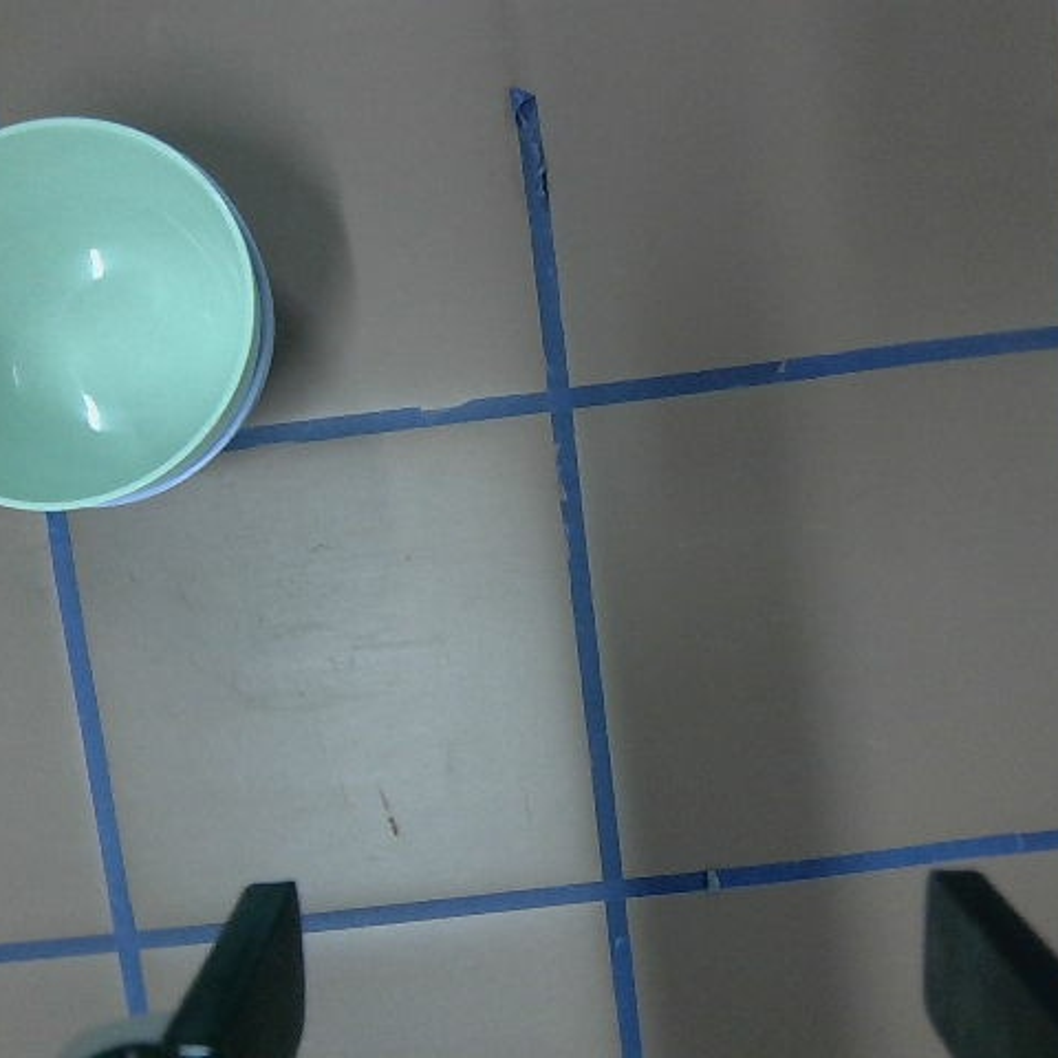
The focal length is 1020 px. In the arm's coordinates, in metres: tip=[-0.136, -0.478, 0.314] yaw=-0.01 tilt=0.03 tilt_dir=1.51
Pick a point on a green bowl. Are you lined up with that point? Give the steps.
Green bowl: at (56, 309)
Spot straight below the gripper: (557, 598)
Error right in the image ≈ -0.216 m
Error up in the image ≈ 0.135 m
Image right, in the arm's axes = (cos(yaw), sin(yaw)) = (cos(-0.01), sin(-0.01)) = (1.000, -0.010)
Image up, in the arm's axes = (-sin(yaw), cos(yaw)) = (0.010, 1.000)
Move = error right × image right + error up × image up = -0.216 × (1.000, -0.010) + 0.135 × (0.010, 1.000) = (-0.215, 0.137) m
New position = tip + move = (-0.136, -0.478) + (-0.215, 0.137) = (-0.351, -0.341) m
Length of the move = √((-0.215)² + 0.137²) = 0.255 m
Lined up (within 0.02 m)? 0.255 ≥ 0.02, so no
